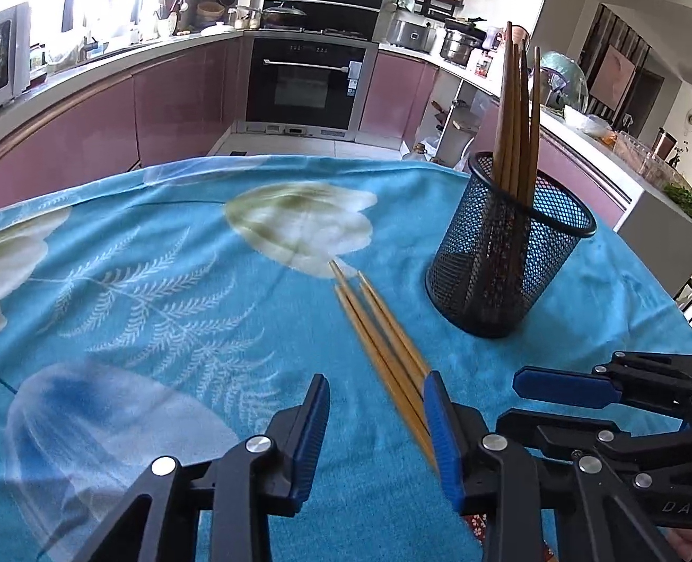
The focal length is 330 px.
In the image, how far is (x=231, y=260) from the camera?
0.214 metres

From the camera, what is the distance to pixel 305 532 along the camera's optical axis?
0.108m

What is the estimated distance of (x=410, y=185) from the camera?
0.326 m

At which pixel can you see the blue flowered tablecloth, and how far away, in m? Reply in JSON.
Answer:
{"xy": [160, 286], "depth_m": 0.186}

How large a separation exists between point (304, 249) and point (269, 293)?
0.049 m

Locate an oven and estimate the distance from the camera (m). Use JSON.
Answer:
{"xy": [309, 84], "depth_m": 1.955}

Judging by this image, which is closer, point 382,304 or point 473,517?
point 473,517

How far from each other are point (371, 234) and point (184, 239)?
147 mm

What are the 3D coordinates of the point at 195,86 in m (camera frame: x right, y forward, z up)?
(-0.728, 1.222, 0.917)

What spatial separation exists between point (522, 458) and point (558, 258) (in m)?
0.134

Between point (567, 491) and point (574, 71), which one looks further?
point (574, 71)

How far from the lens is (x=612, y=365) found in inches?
5.06

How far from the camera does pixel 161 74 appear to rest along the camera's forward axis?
850 mm

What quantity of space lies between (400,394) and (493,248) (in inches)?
3.74

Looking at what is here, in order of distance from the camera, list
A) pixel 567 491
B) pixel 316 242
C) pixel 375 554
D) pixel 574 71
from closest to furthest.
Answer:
pixel 567 491, pixel 375 554, pixel 316 242, pixel 574 71

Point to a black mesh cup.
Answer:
(510, 264)

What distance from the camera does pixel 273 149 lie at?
79.15 inches

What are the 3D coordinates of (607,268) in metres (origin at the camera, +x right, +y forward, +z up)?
(0.321, 0.308, 0.021)

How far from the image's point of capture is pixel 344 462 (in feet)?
0.442

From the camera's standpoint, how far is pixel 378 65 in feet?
6.097
